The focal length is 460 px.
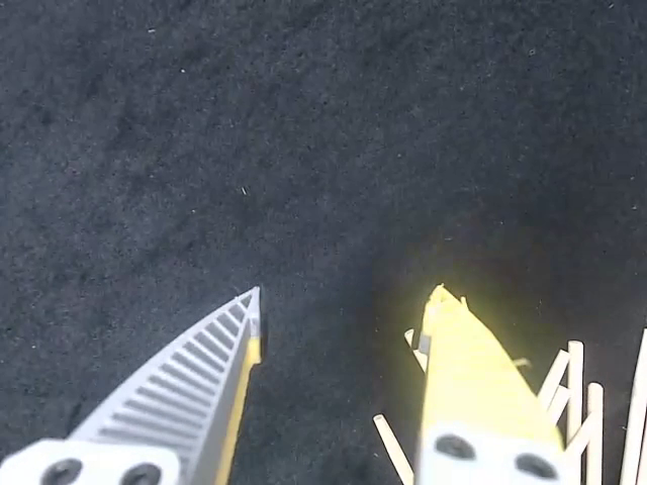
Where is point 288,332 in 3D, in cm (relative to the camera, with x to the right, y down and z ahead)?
(-1.0, 4.0, 18.9)

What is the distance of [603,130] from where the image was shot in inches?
7.43

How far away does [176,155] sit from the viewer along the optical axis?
0.183m

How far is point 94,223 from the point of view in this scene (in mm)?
184

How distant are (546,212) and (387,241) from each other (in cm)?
6.7

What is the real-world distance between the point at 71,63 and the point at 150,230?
0.235ft

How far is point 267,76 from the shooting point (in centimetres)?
18.2

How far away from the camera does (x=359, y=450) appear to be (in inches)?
7.61

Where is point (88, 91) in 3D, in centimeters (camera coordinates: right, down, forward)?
(-8.7, -5.7, 18.1)

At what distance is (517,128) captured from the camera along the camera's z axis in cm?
18.8

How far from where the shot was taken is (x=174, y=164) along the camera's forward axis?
0.184 meters

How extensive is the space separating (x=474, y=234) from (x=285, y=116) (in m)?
0.091

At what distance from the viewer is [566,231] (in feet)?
0.627

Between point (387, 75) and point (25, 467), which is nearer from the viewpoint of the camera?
point (25, 467)

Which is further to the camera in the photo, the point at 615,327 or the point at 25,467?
the point at 615,327

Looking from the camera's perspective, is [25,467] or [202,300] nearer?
[25,467]

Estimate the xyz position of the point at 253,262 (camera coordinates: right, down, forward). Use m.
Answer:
(-0.024, 0.011, 0.187)

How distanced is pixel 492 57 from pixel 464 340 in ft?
0.426

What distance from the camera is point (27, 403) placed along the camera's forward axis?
188 mm

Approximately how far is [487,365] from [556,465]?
0.026m

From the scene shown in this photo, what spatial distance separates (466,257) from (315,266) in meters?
0.062
